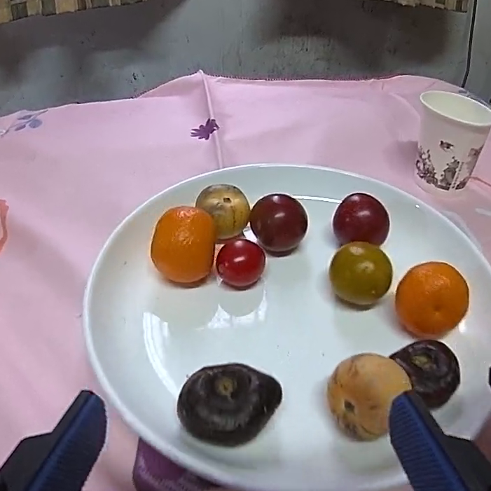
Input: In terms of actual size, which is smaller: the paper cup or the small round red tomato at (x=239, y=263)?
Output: small round red tomato
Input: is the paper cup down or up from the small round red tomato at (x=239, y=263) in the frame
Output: up
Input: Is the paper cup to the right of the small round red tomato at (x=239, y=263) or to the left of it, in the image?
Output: right
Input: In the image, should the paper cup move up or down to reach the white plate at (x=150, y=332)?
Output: down
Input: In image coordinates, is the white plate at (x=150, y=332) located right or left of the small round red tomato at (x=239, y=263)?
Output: left
